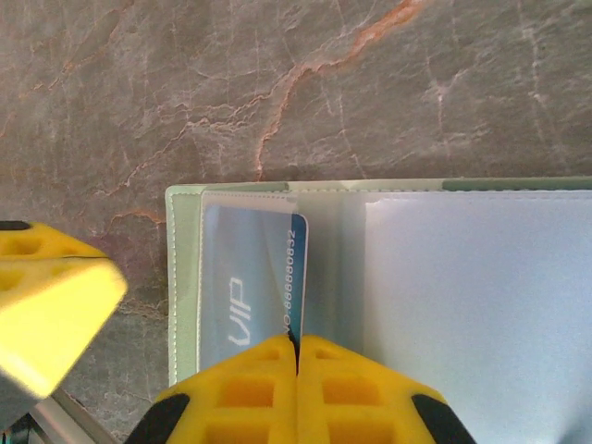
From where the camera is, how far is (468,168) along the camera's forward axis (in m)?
0.086

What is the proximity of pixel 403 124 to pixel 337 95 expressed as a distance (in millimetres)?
23

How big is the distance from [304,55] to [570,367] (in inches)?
4.18

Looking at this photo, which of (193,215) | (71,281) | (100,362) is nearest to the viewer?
(71,281)

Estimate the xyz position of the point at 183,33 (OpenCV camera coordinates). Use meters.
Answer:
(-0.048, -0.077, 0.149)

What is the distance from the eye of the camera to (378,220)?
9.2 centimetres

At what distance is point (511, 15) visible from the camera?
82 millimetres

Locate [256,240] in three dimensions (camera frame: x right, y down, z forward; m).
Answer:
(-0.013, 0.006, 0.110)

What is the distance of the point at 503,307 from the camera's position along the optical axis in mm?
78

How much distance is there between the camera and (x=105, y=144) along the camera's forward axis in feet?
0.601

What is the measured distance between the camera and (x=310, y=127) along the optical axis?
112 millimetres

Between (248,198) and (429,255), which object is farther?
(248,198)

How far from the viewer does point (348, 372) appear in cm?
7.2

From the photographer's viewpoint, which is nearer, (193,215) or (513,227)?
(513,227)

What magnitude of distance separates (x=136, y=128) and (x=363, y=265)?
0.426ft

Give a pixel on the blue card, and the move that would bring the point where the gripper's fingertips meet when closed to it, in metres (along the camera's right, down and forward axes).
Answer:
(236,286), offset (-0.021, -0.013, 0.024)

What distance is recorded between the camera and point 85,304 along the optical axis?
0.109 m

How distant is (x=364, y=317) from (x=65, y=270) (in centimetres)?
8.8
